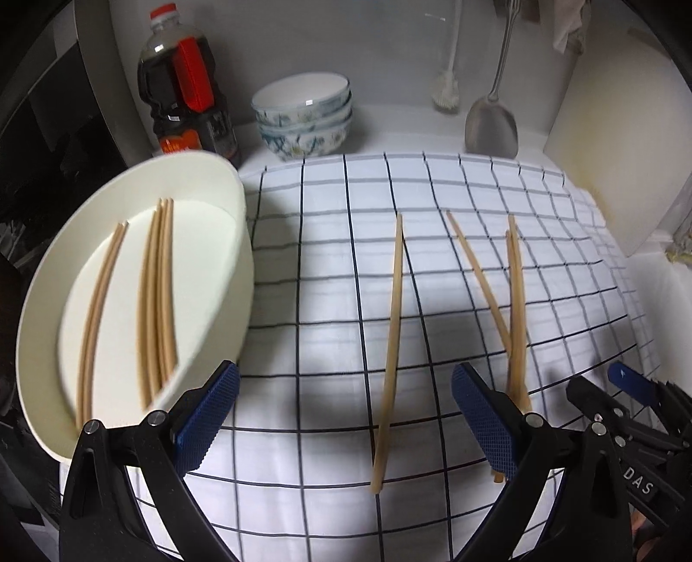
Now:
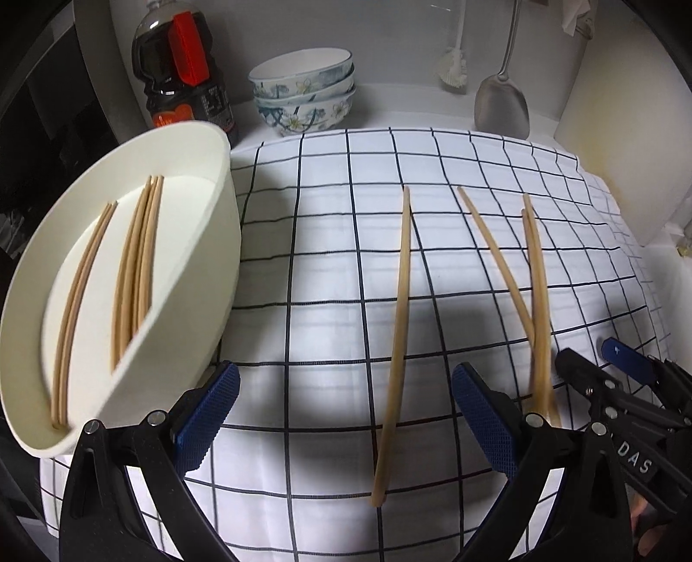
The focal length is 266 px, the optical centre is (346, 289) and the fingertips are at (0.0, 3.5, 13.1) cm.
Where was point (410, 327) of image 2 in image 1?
[401, 342]
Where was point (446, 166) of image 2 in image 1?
[437, 190]
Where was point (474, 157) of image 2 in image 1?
[463, 180]
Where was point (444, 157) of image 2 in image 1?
[435, 181]
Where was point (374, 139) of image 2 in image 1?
[370, 165]
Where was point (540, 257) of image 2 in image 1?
[520, 276]
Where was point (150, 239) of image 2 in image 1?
[166, 259]
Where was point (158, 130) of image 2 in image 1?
[167, 157]
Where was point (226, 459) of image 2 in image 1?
[248, 457]
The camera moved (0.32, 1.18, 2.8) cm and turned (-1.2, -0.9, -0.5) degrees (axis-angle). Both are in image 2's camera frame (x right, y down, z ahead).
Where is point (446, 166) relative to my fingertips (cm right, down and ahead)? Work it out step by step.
Same point in image 1: (437, 190)
Lens distortion: too large to triangulate
Depth: about 23.6 cm
Right of the camera: about 10.3 cm
Down from the camera: about -12.5 cm
Offset = (right, down, depth) - fingertips = (10.3, -12.5, 23.6) - (0.0, 3.5, 13.1) = (10.3, -16.0, 10.5) cm
If I closed now, would that point be between the fingertips? no
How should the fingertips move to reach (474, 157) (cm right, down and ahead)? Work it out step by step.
Same point in image 1: (463, 180)
Lens distortion: too large to triangulate
Depth: about 24.0 cm
Right of the camera: about 14.1 cm
Down from the camera: about -14.5 cm
Offset = (right, down, depth) - fingertips = (14.1, -14.5, 24.0) - (0.0, 3.5, 13.1) = (14.1, -18.0, 10.9) cm
If I closed now, would that point be between the fingertips? no
